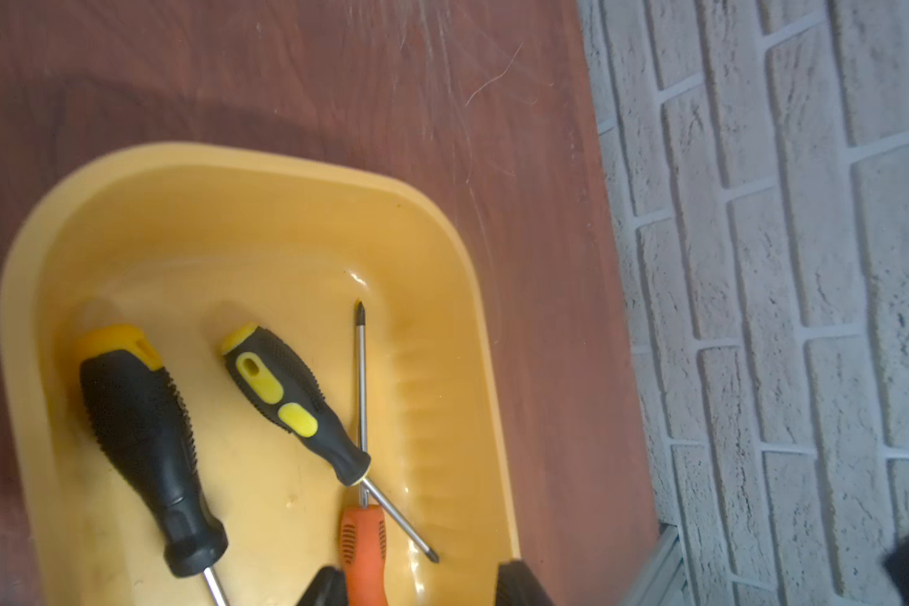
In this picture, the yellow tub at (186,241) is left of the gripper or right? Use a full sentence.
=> To reach the yellow tub at (186,241), the hand has to go left.
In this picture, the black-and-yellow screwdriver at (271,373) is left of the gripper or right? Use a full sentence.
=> To reach the black-and-yellow screwdriver at (271,373), the hand has to go left.
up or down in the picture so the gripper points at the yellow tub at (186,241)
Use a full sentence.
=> From the wrist cam's viewpoint, getting the tool on the yellow tub at (186,241) means going up.
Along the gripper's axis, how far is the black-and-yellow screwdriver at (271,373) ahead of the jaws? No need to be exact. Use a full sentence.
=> The approach-axis offset between the TCP and the black-and-yellow screwdriver at (271,373) is 8 cm.
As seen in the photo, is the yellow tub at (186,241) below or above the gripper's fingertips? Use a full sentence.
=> The yellow tub at (186,241) appears above the gripper's fingertips in the photo.
